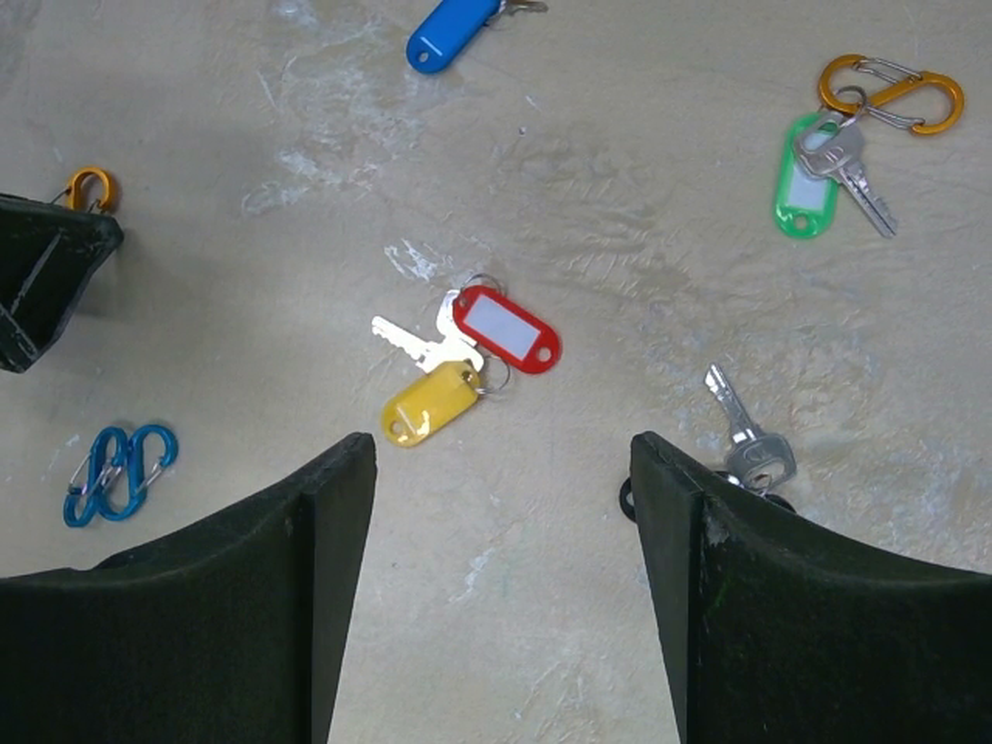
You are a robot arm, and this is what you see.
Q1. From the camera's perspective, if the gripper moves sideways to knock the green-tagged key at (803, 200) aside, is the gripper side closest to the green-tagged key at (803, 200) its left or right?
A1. Right.

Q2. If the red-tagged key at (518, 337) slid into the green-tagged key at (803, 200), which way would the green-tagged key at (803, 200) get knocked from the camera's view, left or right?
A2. Right.

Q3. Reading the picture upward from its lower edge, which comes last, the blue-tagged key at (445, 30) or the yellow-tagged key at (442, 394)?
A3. The blue-tagged key.

